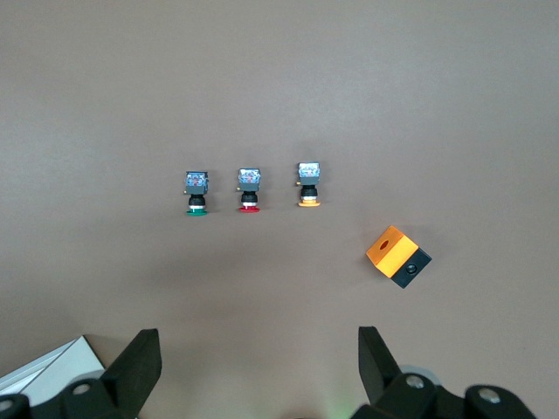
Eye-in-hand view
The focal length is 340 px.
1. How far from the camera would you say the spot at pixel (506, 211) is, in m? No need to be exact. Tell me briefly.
Roughly 0.62 metres from the viewpoint.
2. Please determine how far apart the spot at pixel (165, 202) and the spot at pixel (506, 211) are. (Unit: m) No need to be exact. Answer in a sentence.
The distance is about 0.63 metres.
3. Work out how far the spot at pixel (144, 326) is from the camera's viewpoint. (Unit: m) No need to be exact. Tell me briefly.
Looks like 0.67 metres.
